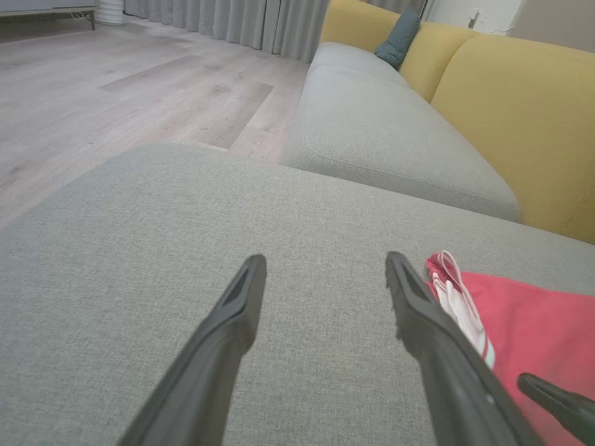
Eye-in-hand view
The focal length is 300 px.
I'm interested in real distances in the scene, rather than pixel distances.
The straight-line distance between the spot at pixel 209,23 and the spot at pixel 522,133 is 360.2cm.
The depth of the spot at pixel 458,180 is 65.1cm.
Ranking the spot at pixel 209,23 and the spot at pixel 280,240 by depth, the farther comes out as the spot at pixel 209,23.
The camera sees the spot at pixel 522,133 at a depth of 78.5cm.
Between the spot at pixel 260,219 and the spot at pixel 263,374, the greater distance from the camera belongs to the spot at pixel 260,219.
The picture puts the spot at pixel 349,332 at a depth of 23.6cm.
